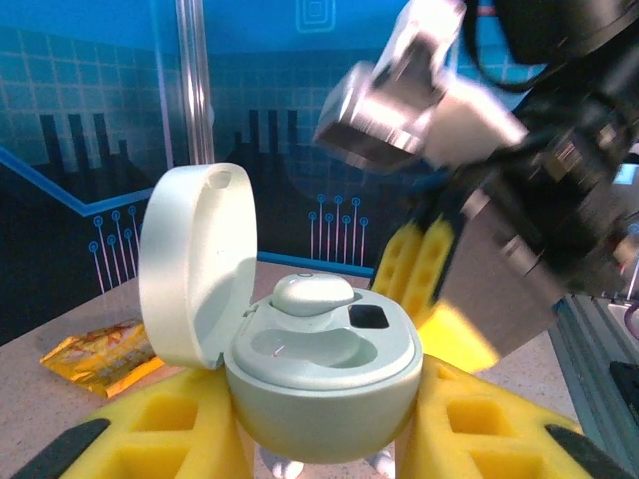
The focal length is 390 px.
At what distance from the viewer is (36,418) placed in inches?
15.80

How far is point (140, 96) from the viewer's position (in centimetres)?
69.8

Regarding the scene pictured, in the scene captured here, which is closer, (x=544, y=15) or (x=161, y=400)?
(x=161, y=400)

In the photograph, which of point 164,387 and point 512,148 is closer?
point 164,387

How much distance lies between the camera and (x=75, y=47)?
57.6 centimetres

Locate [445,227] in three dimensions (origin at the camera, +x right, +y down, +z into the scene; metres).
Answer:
(0.049, -0.005, 0.151)

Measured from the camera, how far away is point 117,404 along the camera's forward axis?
6.5 cm

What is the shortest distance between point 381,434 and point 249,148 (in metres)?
0.800

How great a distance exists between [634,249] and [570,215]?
0.109 feet

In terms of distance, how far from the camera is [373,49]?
26.60 inches

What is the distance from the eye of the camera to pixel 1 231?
1.671ft

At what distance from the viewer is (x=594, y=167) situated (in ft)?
0.446

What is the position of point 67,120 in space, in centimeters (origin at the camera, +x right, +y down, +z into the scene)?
(-37.8, -17.9, 57.7)

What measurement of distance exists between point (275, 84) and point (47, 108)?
0.385 m

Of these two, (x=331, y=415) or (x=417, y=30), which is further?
(x=417, y=30)

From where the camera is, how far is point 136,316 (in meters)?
0.596

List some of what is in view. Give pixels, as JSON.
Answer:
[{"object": "lid", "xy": [194, 264]}]
